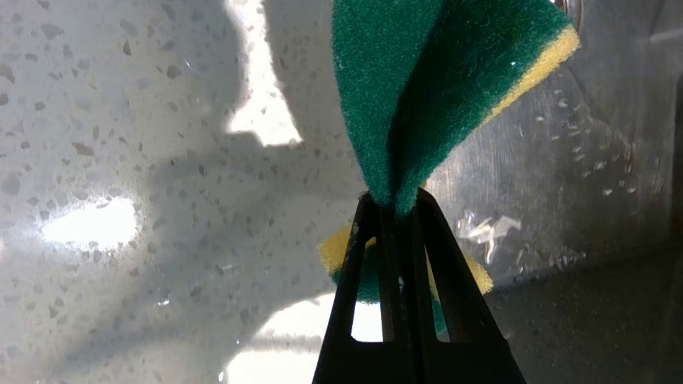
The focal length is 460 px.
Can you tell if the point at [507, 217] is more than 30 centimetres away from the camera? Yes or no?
Yes
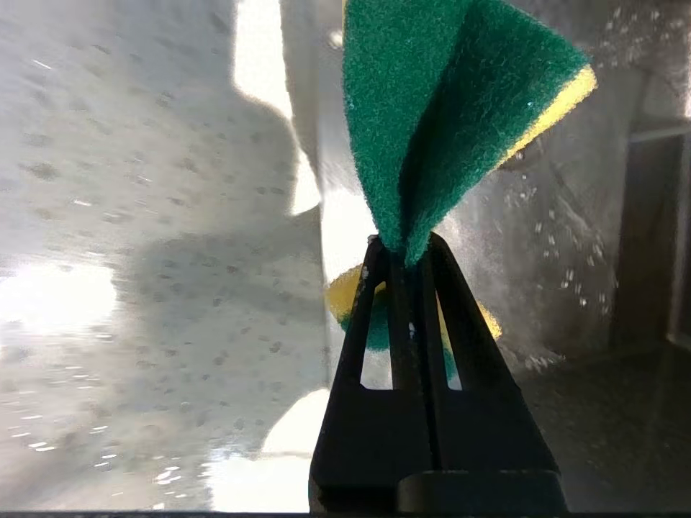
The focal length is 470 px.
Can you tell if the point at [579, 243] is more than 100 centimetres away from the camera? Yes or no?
No
